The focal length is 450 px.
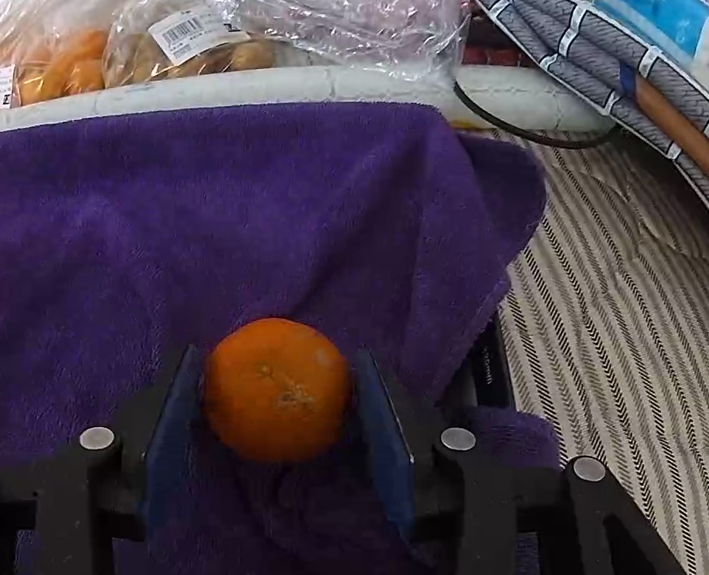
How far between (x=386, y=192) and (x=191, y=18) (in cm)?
17.2

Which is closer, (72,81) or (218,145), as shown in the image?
(218,145)

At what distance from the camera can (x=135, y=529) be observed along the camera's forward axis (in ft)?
0.202

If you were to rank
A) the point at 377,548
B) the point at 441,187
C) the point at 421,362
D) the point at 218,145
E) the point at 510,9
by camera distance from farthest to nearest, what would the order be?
the point at 510,9
the point at 218,145
the point at 441,187
the point at 421,362
the point at 377,548

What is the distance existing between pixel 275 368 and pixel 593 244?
154 millimetres

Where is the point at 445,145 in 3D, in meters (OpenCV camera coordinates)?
(0.036, -0.053, 0.165)

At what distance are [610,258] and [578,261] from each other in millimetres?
19

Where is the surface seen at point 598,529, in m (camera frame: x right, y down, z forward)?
(0.042, 0.041, 0.060)

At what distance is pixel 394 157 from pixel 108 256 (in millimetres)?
122

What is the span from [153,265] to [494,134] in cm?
16.8

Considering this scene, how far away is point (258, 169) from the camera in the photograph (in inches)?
7.19

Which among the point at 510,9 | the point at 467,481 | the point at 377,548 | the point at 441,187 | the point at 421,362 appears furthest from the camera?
the point at 510,9

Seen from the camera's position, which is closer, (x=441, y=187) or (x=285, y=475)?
(x=285, y=475)

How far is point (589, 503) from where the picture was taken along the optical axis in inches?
2.59

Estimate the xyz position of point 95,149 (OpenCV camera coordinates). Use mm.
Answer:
(-119, -63, 179)

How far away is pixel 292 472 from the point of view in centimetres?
12.2

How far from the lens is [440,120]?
0.173 meters

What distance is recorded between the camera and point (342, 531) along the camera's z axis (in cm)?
11.3

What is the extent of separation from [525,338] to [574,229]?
0.217ft

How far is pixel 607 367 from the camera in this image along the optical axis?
0.154 meters

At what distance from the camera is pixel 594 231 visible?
0.631ft

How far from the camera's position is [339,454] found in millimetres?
126

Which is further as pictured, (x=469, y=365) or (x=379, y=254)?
(x=379, y=254)
